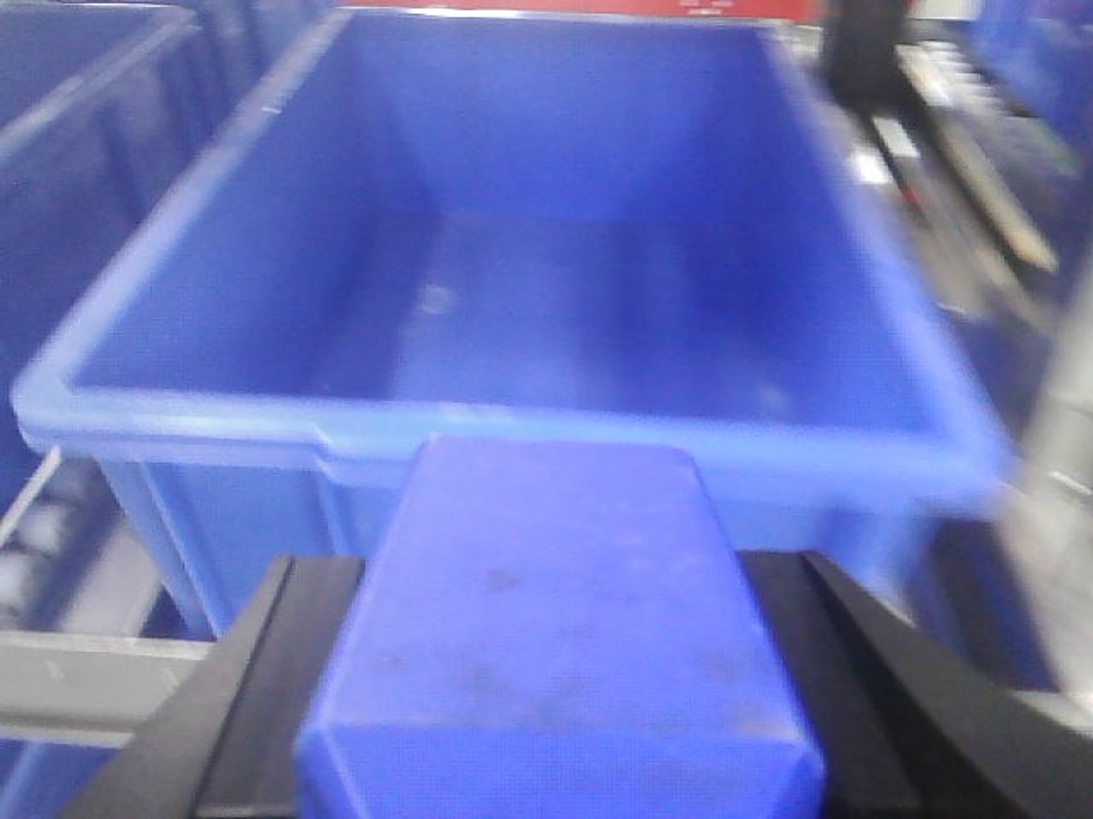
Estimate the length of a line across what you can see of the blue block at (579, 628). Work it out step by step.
Actual size ≈ 3.8 cm
Edge pixels: (345, 628), (764, 628)
Size in pixels = 764 - 345 = 419 px
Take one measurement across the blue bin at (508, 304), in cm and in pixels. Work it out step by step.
Actual size ≈ 37.8 cm
Edge pixels: (57, 333), (918, 278)
Size in pixels = sqrt((918 - 57)^2 + (333 - 278)^2) = 863 px
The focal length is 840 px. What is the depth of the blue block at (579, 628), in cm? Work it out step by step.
Depth = focal length * actual size / size in pixels = 840 * 3.8 / 419 = 7.6 cm
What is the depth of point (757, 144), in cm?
63.2
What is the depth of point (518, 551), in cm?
8.8
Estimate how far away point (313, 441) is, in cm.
31.4
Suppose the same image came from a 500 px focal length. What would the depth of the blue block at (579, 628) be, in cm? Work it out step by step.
Depth = focal length * actual size / size in pixels = 500 * 3.8 / 419 = 4.5 cm
